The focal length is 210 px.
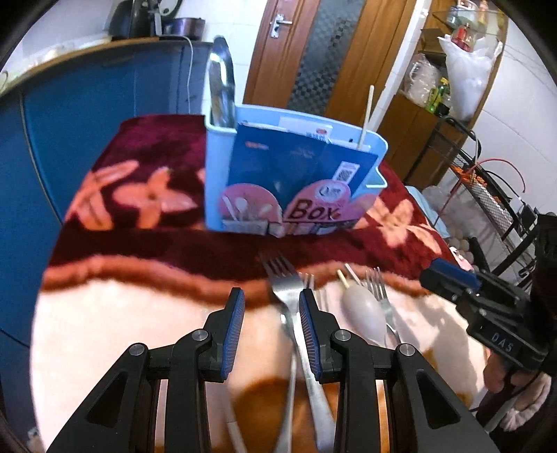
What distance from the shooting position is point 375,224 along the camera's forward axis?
308 millimetres

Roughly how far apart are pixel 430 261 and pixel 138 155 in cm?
46.2

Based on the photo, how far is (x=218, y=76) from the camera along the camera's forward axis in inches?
5.25

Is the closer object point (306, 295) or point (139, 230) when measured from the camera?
point (306, 295)

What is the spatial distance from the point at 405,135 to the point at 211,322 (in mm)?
1187

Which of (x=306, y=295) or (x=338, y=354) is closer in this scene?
(x=338, y=354)

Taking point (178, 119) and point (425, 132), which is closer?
point (178, 119)

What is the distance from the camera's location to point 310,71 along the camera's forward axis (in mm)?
1045

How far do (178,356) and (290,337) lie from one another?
110mm

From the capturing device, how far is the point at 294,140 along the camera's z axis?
13.9 cm

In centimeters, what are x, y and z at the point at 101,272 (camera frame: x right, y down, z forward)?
(-15.4, 3.0, 14.4)

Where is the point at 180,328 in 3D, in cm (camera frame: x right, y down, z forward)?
(-6.9, 6.7, 14.0)

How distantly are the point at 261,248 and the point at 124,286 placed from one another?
0.13 meters

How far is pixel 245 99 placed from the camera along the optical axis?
1212 mm

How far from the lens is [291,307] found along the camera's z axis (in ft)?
0.52

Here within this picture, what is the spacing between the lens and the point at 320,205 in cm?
19.4

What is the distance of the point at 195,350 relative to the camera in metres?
0.07
